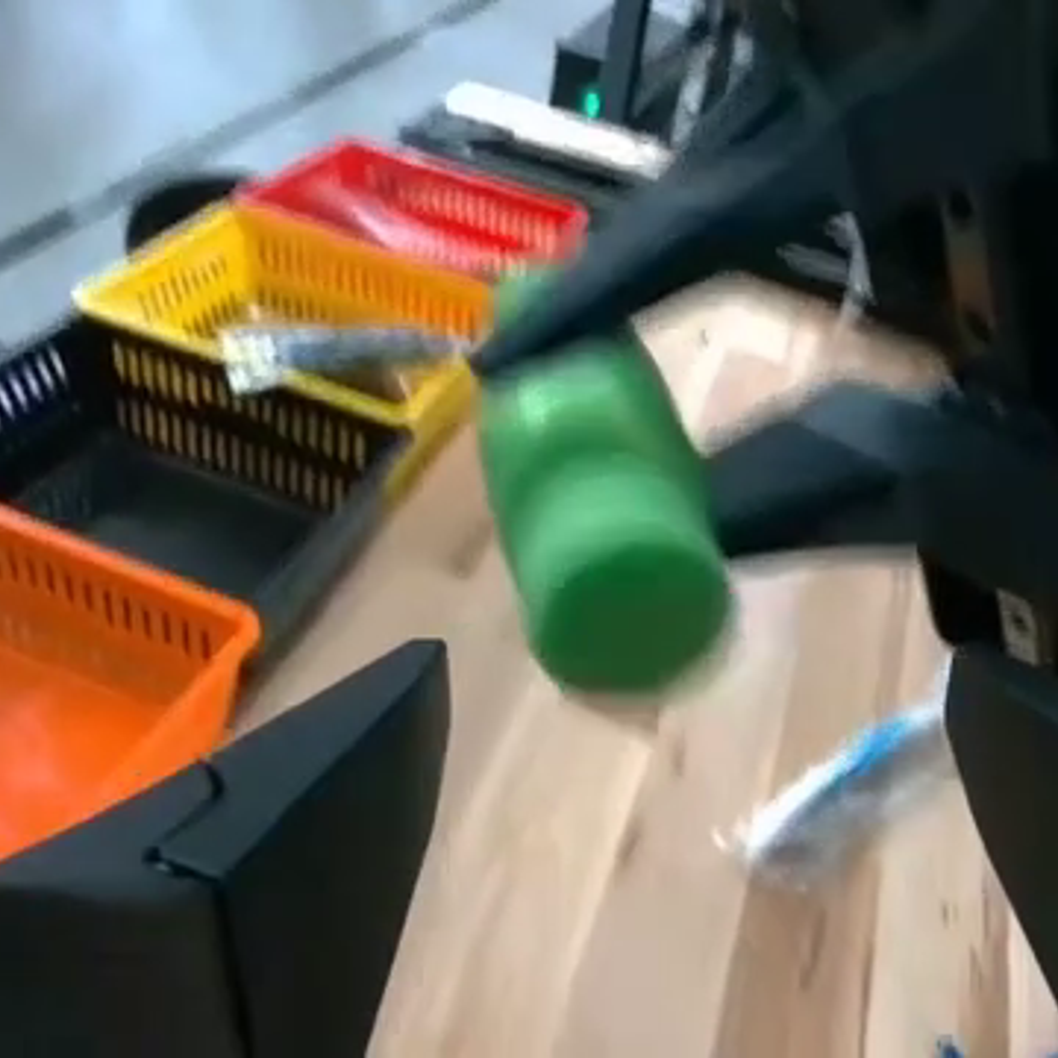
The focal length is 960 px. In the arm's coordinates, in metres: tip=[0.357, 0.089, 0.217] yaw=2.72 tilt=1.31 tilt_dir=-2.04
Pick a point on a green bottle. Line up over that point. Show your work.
Green bottle: pixel (589, 454)
Spot straight below the gripper: (705, 704)
Error right in the picture ≈ -0.018 m
Error up in the picture ≈ 0.015 m
Picture right, in the arm's axes = (cos(yaw), sin(yaw)) = (cos(2.72), sin(2.72)) = (-0.912, 0.409)
Picture up, in the arm's axes = (-sin(yaw), cos(yaw)) = (-0.409, -0.912)
Move = error right · picture right + error up · picture up = -0.018 · (-0.912, 0.409) + 0.015 · (-0.409, -0.912) = (0.010, -0.021) m
New position = tip + move = (0.357, 0.089) + (0.010, -0.021) = (0.367, 0.068) m
Distance to move = √(0.010² + (-0.021)²) = 0.023 m
Lined up to begin with (within 0.02 m)? 0.023 ≥ 0.02, so no
